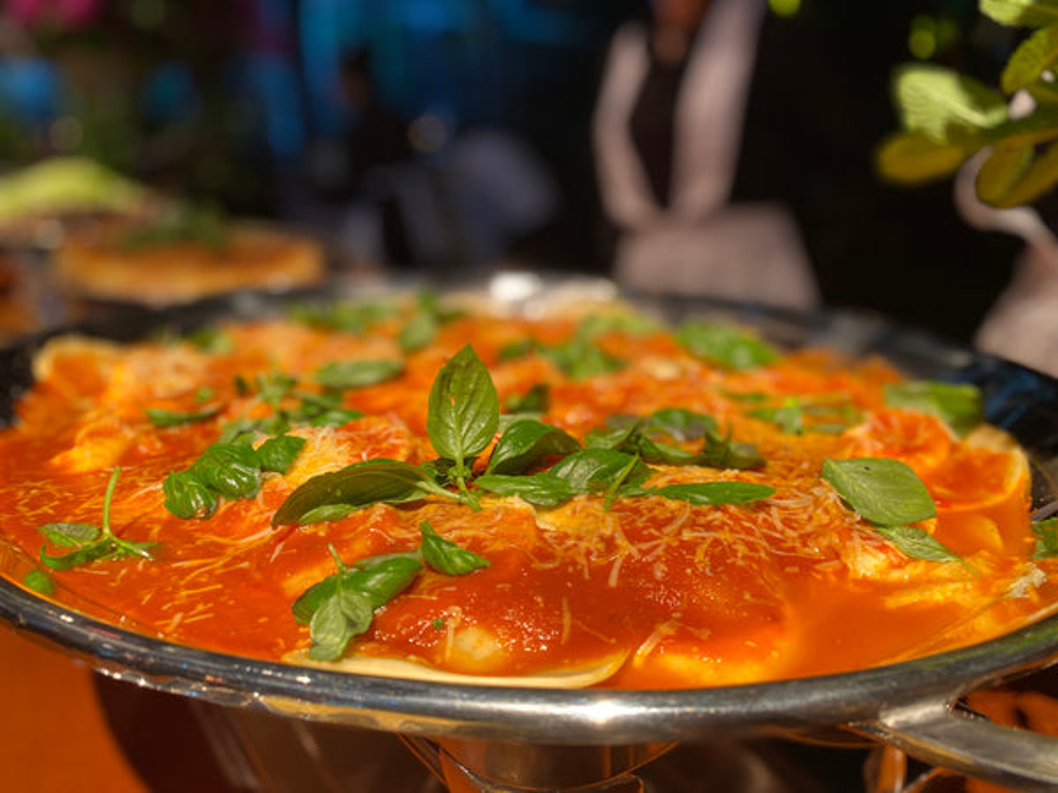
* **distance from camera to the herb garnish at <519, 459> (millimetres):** 380
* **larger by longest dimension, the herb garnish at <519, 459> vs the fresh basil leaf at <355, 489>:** herb garnish
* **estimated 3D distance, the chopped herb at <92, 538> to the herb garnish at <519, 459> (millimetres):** 137
